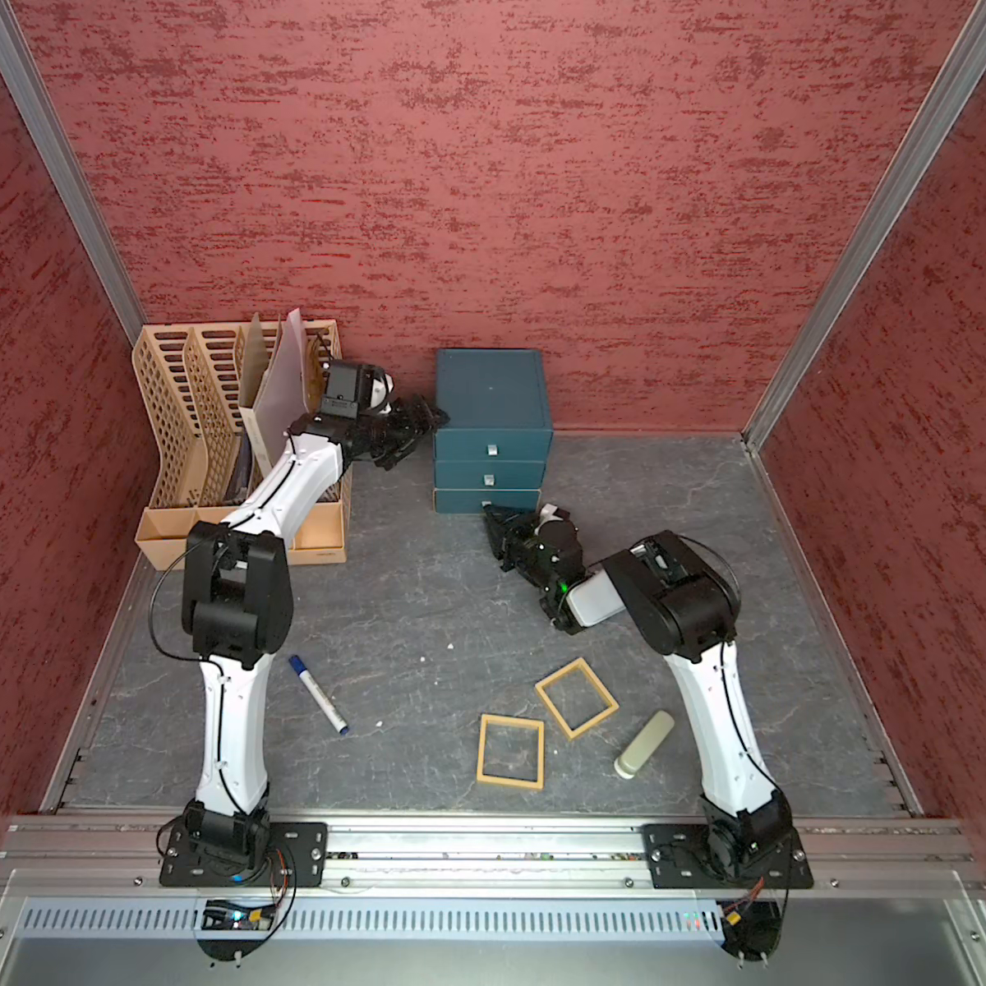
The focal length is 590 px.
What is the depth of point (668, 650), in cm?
63.1
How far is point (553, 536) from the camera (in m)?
0.876
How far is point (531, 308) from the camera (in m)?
1.038
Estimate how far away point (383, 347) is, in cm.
111.3
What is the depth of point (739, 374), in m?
1.160
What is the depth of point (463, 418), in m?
0.952
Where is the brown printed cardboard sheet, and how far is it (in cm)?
(252, 343), 98.7 cm
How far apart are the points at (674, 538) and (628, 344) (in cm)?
53.1
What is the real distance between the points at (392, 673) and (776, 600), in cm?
65.1
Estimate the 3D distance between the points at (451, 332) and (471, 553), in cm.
40.1
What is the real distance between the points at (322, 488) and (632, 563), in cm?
36.6
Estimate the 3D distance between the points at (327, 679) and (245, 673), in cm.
32.6
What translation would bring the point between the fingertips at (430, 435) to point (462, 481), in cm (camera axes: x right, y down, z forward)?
5.4, 7.4, 5.3
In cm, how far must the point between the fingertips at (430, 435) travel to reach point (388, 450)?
11.5
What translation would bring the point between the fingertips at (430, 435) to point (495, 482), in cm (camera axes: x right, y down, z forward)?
10.8, 7.6, 3.2
